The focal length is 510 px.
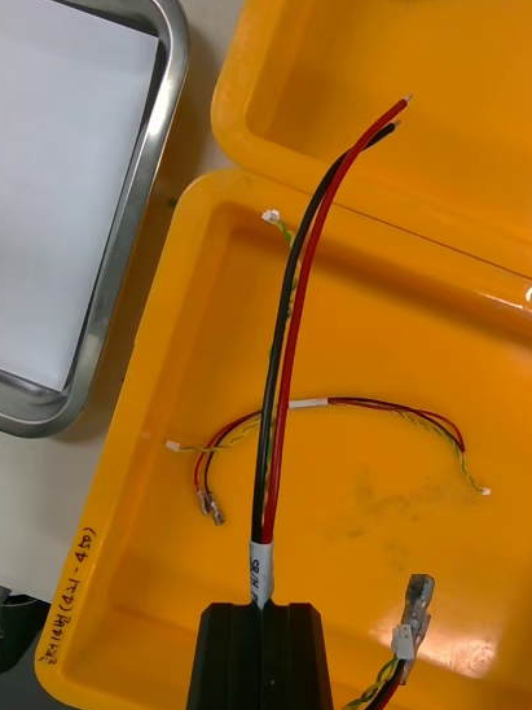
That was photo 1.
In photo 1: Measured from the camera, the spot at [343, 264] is 29.6 cm away.
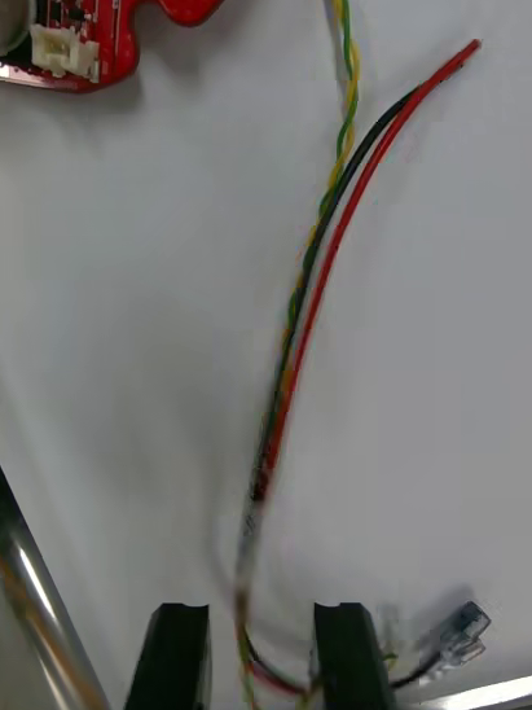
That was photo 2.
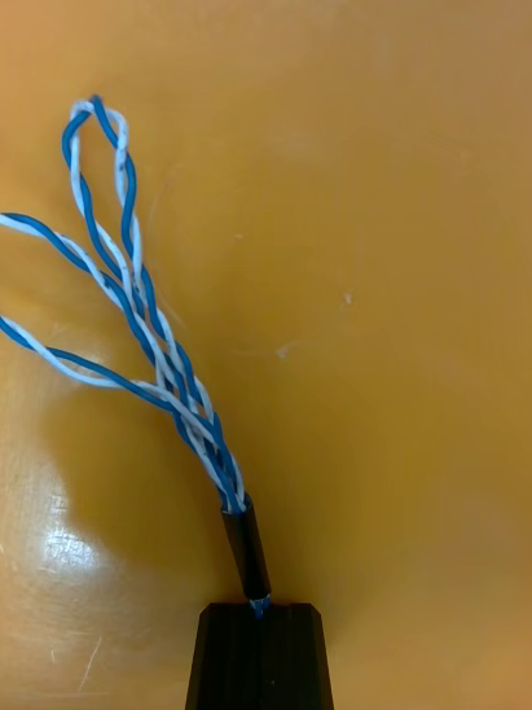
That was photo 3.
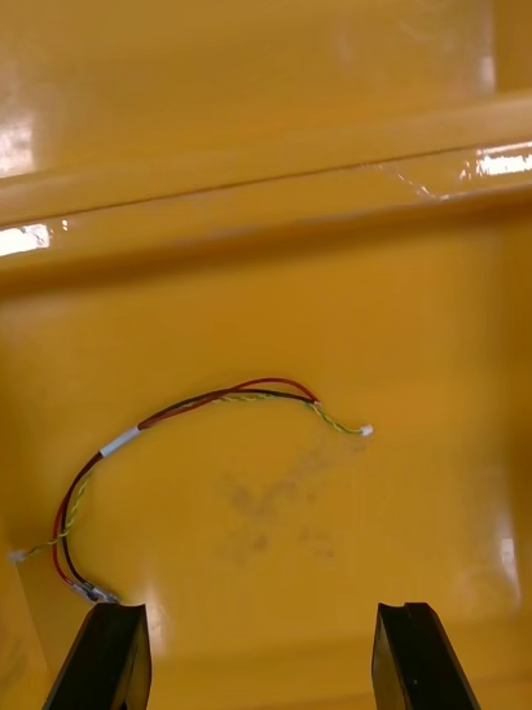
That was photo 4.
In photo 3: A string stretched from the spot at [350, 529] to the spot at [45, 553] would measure 5.7 cm.
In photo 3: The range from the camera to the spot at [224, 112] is 7.3 cm.
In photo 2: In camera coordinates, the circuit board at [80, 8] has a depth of 8.7 cm.
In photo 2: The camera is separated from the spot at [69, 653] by 13.6 cm.
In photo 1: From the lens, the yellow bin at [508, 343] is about 30.4 cm away.
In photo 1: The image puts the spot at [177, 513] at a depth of 32.9 cm.
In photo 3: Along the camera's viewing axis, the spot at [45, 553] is 9.4 cm out.
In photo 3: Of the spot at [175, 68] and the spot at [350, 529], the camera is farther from the spot at [350, 529].
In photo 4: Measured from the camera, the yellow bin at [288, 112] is 23.2 cm away.
